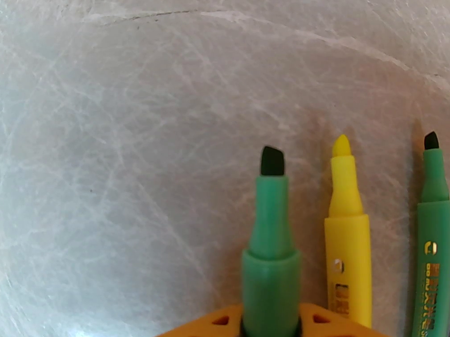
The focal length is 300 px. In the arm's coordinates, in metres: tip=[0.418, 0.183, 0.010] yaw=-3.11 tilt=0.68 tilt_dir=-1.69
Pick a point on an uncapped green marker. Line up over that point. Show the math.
Uncapped green marker: pixel (269, 266)
Where the gripper would land: (269, 307)
Error right in the picture ~ -0.003 m
Error up in the picture ~ 0.019 m
Picture right, in the arm's axes = (cos(yaw), sin(yaw)) = (cos(-3.11), sin(-3.11)) = (-1.000, -0.032)
Picture up, in the arm's axes = (-sin(yaw), cos(yaw)) = (0.032, -1.000)
Move = error right * picture right + error up * picture up = -0.003 * (-1.000, -0.032) + 0.019 * (0.032, -1.000) = (0.004, -0.019) m
New position = tip + move = (0.418, 0.183) + (0.004, -0.019) = (0.422, 0.164) m
Distance to move = sqrt(0.004**2 + (-0.019)**2) = 0.019 m
Lined up to begin with (within 0.02 m)? 0.019 < 0.02, so yes
